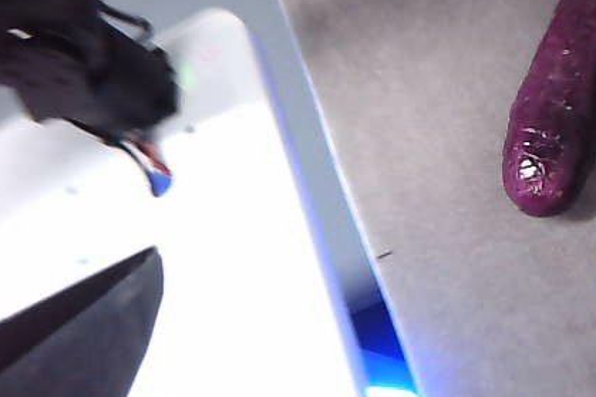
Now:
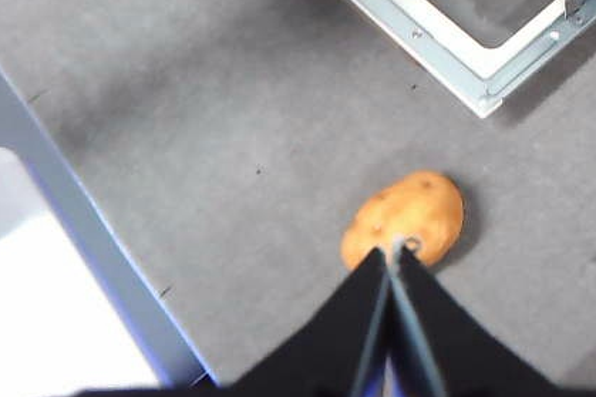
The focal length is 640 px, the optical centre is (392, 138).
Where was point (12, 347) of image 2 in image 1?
[192, 265]
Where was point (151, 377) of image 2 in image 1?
[343, 365]
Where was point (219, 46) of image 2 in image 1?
out of view
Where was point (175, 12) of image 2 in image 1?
out of view
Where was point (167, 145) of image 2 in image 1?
[424, 52]
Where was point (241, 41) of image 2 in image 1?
out of view
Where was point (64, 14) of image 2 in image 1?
out of view
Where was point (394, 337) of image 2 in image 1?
on the gripper
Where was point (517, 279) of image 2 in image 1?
out of view
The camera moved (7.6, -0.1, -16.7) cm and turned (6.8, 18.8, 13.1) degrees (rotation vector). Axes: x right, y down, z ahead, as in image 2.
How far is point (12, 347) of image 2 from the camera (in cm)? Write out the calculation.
In image 1: (192, 265)
Lens distortion: small
With the camera's turn undone = (192, 265) rotated by (-6.8, -18.8, -13.1) degrees = (-33, 456)
Parallax in y = 456 − 347 = 109 px
Pixels from centre = 456 − 138 = 318 px
Depth = (focal length × move down − pixels from centre × move ahead) ÷ parallax = (640 × (-0.1) − 318 × (-16.7)) ÷ 109 = (-64 − (-5310.6)) ÷ 109 = 5246.6 ÷ 109 = 48.1 cm
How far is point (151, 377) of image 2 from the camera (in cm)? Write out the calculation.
In image 1: (343, 365)
Lens distortion: small
With the camera's turn undone = (343, 365) rotated by (-6.8, -18.8, -13.1) degrees = (183, 507)
Parallax in y = 507 − 377 = 130 px
Pixels from centre = 507 − 138 = 369 px
Depth = (focal length × move down − pixels from centre × move ahead) ÷ parallax = (640 × (-0.1) − 369 × (-16.7)) ÷ 130 = (-64 − (-6162.3)) ÷ 130 = 6098.3 ÷ 130 = 46.9 cm
